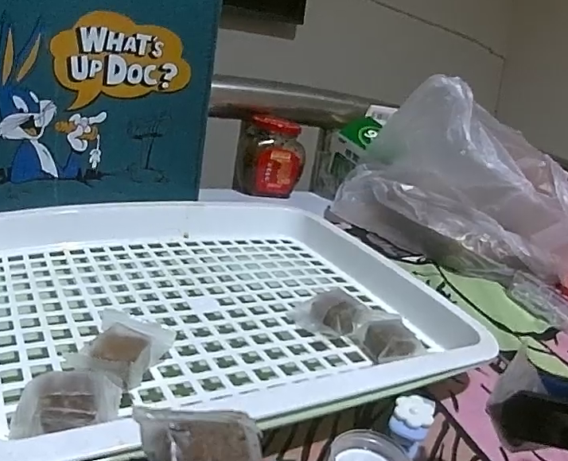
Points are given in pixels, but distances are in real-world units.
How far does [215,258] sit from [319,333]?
0.391 feet

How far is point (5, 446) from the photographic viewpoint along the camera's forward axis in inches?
5.21

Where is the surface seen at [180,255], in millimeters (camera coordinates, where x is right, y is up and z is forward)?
(-79, -19, 371)

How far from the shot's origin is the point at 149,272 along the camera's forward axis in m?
0.332

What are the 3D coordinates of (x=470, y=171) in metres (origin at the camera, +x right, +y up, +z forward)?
(0.200, 0.071, 0.499)

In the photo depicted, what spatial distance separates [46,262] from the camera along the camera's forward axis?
31.8cm

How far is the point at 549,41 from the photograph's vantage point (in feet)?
7.501

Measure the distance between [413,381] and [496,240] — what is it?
321 mm

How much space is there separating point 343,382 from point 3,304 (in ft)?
0.662

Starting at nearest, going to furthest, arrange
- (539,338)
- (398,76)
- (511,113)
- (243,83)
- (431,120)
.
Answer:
(539,338)
(431,120)
(243,83)
(398,76)
(511,113)

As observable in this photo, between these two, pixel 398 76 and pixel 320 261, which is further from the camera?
pixel 398 76

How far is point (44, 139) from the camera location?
43.8cm

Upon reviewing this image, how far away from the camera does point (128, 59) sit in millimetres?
461

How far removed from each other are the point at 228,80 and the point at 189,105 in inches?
5.85

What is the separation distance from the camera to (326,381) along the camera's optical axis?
0.208m

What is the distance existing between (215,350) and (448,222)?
343 mm

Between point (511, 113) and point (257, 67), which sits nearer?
point (257, 67)

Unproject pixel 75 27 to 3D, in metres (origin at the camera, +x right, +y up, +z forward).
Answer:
(-0.193, 0.212, 0.425)

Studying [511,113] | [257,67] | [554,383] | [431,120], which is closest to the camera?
[554,383]

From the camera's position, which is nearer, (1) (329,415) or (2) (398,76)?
(1) (329,415)

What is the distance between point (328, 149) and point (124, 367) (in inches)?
22.10

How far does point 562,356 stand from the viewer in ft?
1.233

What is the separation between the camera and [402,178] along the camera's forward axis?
0.554m
